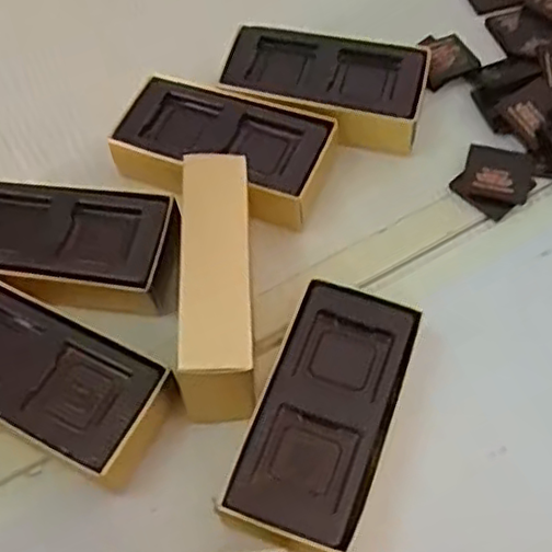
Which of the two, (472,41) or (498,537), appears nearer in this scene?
(498,537)

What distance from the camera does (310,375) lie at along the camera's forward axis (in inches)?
13.00

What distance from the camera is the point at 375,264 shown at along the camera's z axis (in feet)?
1.272

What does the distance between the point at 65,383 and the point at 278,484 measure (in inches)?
4.12

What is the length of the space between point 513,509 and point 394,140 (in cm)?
20.0

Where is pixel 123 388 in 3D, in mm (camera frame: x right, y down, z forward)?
(-67, 49, 327)

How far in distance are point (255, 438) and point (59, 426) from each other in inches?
3.32

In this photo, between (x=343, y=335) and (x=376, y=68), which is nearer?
(x=343, y=335)

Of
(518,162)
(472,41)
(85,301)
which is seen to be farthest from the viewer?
(472,41)

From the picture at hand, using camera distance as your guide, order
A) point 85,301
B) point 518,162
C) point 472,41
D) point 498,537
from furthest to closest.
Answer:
point 472,41, point 518,162, point 85,301, point 498,537

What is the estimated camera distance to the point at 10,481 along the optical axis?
1.112ft

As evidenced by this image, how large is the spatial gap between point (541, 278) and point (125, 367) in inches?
8.28

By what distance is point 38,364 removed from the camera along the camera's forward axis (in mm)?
335

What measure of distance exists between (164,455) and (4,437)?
0.258 ft

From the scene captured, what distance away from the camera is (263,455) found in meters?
0.309

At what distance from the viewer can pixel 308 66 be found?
42.6cm

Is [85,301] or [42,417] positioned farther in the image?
[85,301]

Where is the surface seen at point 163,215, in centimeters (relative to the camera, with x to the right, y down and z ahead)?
(-5.7, -3.1, 37.5)

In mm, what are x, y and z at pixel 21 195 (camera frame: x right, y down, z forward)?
(-132, -42, 386)

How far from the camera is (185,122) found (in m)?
0.408

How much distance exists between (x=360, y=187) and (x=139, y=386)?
16.7 cm

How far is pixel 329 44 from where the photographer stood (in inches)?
16.90

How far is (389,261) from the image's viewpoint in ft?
1.276
